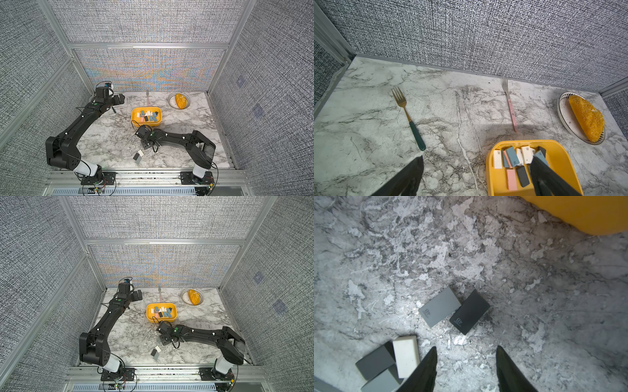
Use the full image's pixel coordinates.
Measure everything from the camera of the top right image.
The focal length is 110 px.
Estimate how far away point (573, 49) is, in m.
0.40
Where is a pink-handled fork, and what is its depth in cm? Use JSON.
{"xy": [512, 112], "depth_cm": 39.2}
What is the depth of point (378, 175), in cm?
24.4
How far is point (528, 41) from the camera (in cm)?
37.3
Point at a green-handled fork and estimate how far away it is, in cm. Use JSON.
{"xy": [415, 132], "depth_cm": 29.2}
